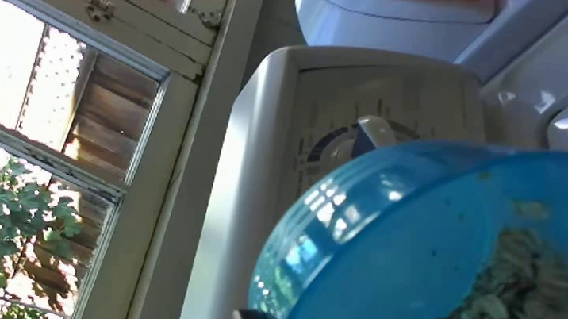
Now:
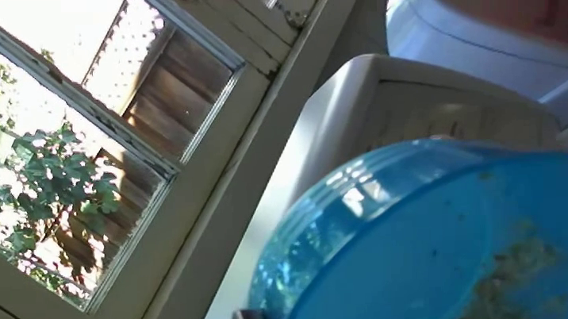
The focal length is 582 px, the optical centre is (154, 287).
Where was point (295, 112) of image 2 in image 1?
[226, 109]
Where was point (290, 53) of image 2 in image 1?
[212, 53]
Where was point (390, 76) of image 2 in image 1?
[309, 65]
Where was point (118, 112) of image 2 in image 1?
[57, 141]
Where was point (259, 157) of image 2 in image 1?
[205, 159]
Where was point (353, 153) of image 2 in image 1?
[288, 139]
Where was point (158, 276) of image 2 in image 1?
[128, 292]
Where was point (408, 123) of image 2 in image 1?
[335, 101]
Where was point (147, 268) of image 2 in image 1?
[116, 286]
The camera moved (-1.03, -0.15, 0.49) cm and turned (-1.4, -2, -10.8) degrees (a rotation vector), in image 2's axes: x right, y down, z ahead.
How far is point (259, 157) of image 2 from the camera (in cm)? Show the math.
Same point in image 1: (205, 159)
Lens distortion: small
With the camera's turn undone = (205, 159) rotated by (1.4, 2, 10.8) degrees = (250, 157)
Shift in x = 250 - 259 = -9 px, too small to triangulate
Depth ≈ 73.9 cm
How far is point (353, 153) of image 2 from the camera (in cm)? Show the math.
Same point in image 1: (288, 139)
Lens distortion: small
With the camera's turn undone = (288, 139) rotated by (1.4, 2, 10.8) degrees = (338, 153)
Shift in x = 338 - 353 = -15 px
Pixels from centre = 338 - 154 = 184 px
Depth = (focal length × move right - pixels from centre × move ahead) / shift = (582 × (-1.03) - 184 × 0.49) / (-15) = (-599.46 - 90.16) / (-15) = -689.62 / (-15) = 46.0 cm
